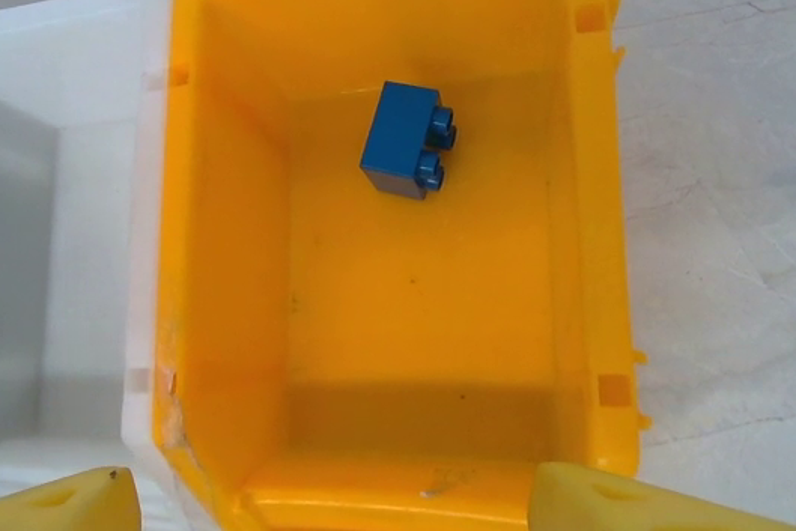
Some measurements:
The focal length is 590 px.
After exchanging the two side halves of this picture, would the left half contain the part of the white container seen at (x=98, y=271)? No
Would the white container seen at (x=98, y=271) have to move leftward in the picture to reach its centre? No
